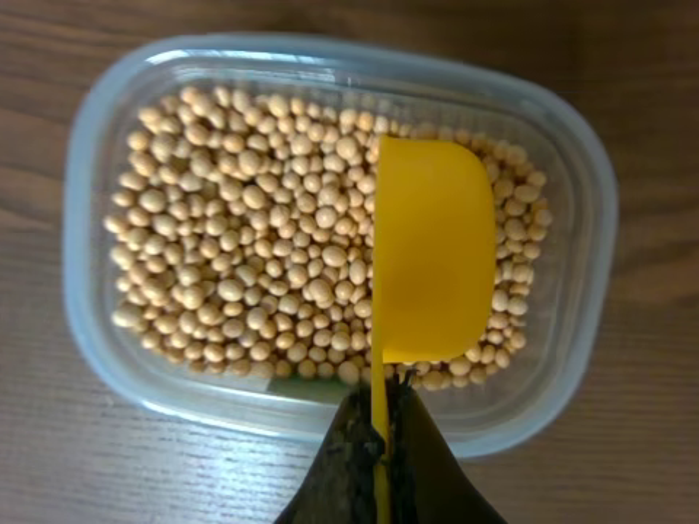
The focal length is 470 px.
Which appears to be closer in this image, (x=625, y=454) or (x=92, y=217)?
(x=92, y=217)

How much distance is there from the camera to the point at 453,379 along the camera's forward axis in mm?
167

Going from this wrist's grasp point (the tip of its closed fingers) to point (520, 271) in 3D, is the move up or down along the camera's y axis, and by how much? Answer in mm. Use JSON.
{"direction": "up", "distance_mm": 31}

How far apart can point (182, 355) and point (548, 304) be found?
0.121 meters

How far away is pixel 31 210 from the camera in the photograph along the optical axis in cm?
21.7

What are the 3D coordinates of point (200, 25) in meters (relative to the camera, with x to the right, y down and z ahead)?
(-0.062, -0.099, 0.198)

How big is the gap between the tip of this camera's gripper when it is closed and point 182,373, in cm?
8.4

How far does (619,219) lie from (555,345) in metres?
0.090

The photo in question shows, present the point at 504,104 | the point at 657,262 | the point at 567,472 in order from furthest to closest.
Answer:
the point at 567,472
the point at 657,262
the point at 504,104

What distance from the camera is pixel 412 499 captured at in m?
0.062

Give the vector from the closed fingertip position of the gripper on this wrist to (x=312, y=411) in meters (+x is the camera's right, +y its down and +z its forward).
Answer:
(-0.015, 0.014, 0.059)

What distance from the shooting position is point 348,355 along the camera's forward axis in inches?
6.61

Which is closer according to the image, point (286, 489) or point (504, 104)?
point (504, 104)

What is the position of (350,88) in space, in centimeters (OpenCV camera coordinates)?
(0.0, -5.3, 14.2)

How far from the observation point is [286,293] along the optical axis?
0.161m

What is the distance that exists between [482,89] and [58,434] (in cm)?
24.9

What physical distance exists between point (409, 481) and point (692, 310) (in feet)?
0.667

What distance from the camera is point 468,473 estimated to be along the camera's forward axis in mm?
228

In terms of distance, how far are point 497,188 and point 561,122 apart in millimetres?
32

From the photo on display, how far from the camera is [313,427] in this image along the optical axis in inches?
5.90

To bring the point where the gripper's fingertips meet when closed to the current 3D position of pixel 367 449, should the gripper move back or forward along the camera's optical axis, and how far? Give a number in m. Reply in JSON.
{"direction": "back", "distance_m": 0.021}

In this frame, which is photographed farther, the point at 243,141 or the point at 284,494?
the point at 284,494

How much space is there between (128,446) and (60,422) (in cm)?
3.5

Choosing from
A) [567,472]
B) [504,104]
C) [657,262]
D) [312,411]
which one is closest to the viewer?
[504,104]

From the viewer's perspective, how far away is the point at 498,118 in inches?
5.47

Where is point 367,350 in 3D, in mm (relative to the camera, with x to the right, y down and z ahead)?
(7, 31, 168)

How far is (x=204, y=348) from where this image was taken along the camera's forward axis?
159 millimetres
